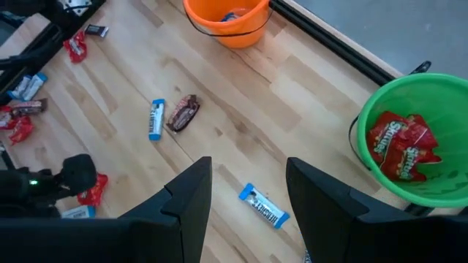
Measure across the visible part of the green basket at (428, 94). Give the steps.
Actual size: about 16.1 cm
Opposite edges: (412, 74), (412, 201)
Apparent size = 201 - 74 = 127 px
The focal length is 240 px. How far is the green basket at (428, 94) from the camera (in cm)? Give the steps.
Distance = focal length * actual size / apparent size = 240 * 16.1 / 127 = 30.4 cm
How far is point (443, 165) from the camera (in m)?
0.348
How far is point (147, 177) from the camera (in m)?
0.517
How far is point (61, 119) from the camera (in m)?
0.609
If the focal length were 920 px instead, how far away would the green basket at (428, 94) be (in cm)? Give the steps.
Distance = focal length * actual size / apparent size = 920 * 16.1 / 127 = 116.6 cm
